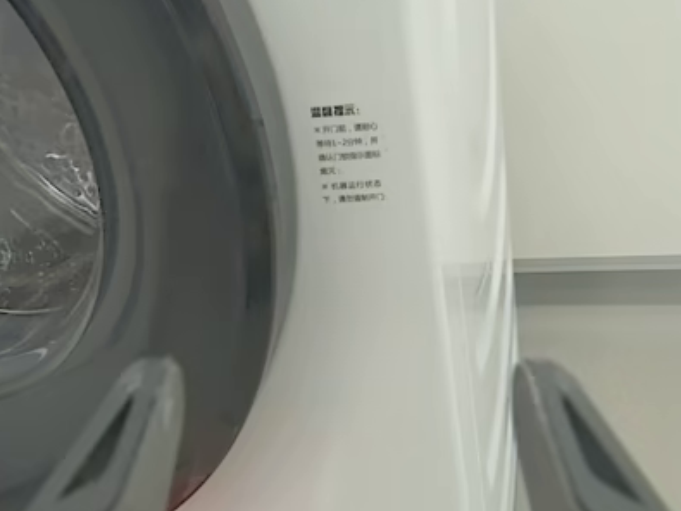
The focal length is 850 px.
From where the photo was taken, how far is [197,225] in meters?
0.359

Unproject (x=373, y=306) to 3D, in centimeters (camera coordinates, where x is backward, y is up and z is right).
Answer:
(-40.3, -2.3, 1.4)

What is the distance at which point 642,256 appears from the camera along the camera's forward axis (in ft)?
3.348

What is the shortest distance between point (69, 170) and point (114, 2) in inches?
5.02

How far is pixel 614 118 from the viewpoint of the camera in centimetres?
95.2

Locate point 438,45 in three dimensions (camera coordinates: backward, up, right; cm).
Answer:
(-36.7, 8.6, 3.9)

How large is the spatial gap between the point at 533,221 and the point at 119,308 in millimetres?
709

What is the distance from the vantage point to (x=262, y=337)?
37.2 centimetres

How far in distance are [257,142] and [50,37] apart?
0.095 metres

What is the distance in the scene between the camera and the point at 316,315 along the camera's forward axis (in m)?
0.411

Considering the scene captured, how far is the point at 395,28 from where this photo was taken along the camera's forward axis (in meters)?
0.349

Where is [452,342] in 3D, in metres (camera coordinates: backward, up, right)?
(-0.413, -0.042, 0.053)

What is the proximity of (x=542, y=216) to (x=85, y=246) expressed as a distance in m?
0.688

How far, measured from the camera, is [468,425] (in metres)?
0.449

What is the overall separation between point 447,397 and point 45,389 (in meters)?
0.217

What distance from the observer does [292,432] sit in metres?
0.445

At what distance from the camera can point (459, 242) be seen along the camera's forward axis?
424mm

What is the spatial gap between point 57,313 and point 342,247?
0.175 m
